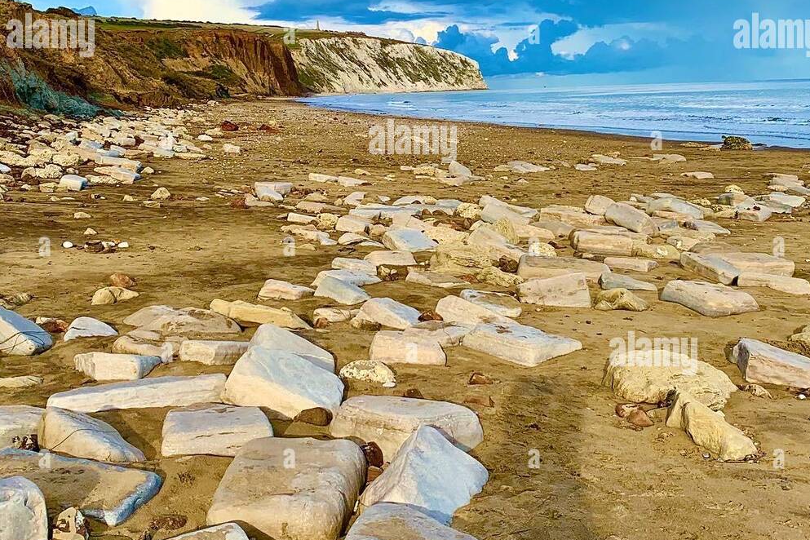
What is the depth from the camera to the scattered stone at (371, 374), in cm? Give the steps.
Opposite edges: (339, 371), (397, 380)
Actual size parallel to the image plane ~ 32.5 cm
Apparent size = sqrt((397 - 339)**2 + (380 - 371)**2) = 59 px
Focal length ~ 750 px
Depth = focal length * actual size / apparent size = 750 * 32.5 / 59 = 413.1 cm
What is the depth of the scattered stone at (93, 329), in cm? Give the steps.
Opposite edges: (63, 336), (117, 332)
Actual size parallel to the image plane ~ 33.7 cm
Apparent size = sqrt((117 - 63)**2 + (336 - 332)**2) = 54 px
Depth = focal length * actual size / apparent size = 750 * 33.7 / 54 = 468.1 cm
